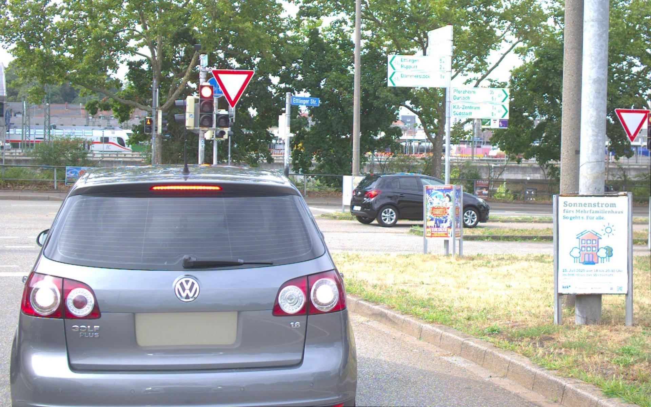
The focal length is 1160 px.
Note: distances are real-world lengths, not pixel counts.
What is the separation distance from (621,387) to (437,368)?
211cm

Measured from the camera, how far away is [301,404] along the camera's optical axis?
17.7ft

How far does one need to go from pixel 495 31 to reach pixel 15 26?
18.0 m

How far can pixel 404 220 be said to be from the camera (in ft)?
116

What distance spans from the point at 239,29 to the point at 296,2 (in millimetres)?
2340

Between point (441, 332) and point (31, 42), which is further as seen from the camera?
point (31, 42)

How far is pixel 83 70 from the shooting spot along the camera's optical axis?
42.1 meters

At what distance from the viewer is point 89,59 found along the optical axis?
44.5 m

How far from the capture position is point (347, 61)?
46163 millimetres

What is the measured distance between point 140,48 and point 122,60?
2.72 ft

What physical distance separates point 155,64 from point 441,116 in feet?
39.4

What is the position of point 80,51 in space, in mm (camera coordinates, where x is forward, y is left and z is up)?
(45758, 9567, 5778)

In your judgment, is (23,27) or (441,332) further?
(23,27)

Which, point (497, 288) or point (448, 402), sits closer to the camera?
point (448, 402)

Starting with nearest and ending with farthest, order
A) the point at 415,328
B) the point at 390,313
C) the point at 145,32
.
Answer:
the point at 415,328
the point at 390,313
the point at 145,32

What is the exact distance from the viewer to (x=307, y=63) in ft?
154

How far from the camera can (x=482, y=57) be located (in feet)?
162

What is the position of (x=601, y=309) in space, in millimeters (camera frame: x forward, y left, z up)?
(10171, -2436, -959)

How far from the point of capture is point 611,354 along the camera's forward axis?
862 cm

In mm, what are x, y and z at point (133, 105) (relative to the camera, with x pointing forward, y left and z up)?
(48033, 7836, 3866)

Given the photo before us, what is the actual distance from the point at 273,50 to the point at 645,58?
60.4ft

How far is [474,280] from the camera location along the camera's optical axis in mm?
15307

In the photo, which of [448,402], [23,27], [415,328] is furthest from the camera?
[23,27]
